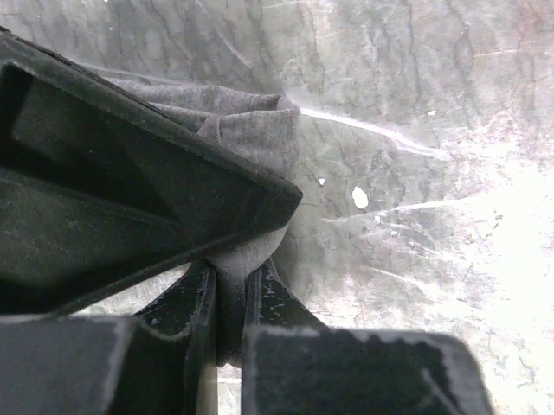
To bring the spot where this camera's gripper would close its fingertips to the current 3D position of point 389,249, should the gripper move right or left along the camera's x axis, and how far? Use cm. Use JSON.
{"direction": "right", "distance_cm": 5.7}

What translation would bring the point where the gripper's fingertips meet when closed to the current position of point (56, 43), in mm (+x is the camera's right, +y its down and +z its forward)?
(-77, -87, 1)

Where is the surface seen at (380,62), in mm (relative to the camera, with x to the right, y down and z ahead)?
(35, -49, 128)

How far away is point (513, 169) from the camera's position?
0.129 metres

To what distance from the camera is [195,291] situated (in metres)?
0.093

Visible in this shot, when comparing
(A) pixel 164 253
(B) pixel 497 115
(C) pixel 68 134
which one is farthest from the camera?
(B) pixel 497 115

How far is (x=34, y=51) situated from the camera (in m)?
0.065

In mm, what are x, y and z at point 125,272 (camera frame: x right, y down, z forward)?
(-40, 17, 96)

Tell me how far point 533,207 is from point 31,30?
0.205 metres

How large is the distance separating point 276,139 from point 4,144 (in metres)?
0.072

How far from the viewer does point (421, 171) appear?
0.443 feet

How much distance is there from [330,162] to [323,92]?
2.5cm

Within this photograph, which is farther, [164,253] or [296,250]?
[296,250]

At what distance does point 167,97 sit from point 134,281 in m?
0.075

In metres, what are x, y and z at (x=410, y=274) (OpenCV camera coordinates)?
(0.051, 0.026, 0.146)

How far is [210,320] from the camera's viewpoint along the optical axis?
75 mm

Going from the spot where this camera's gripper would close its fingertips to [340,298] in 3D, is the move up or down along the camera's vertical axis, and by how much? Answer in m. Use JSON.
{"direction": "down", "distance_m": 0.019}

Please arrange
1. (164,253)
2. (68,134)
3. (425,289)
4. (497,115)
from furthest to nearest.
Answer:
1. (425,289)
2. (497,115)
3. (164,253)
4. (68,134)

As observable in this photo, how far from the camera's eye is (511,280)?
139 mm

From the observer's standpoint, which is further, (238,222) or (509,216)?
(509,216)

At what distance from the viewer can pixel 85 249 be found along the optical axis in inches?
3.53

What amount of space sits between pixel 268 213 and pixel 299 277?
55 millimetres

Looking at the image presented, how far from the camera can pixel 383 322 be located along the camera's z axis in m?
0.153

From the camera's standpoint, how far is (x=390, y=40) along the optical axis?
12.6 cm

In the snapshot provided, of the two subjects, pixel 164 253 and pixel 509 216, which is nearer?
pixel 164 253

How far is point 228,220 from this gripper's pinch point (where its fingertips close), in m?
0.047

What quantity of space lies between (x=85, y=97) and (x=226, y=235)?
0.051 m
